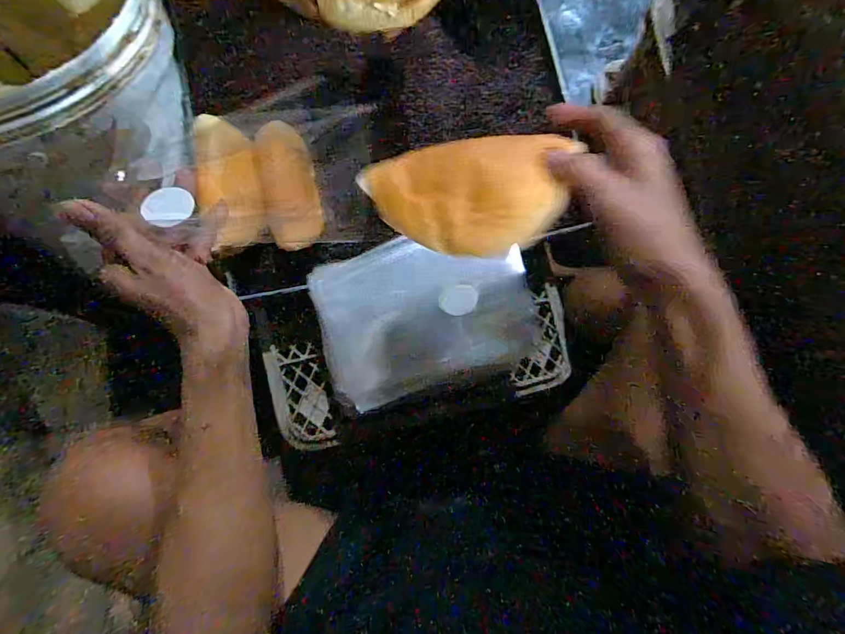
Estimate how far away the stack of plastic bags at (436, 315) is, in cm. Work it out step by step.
Edges: (322, 342), (526, 281)
Physical size: about 24.4 cm
Size in pixels = sqrt((526 - 322)^2 + (342 - 281)^2) = 213 px
Focal length: about 430 px
Depth = focal length * physical size / size in pixels = 430 * 24.4 / 213 = 49.3 cm
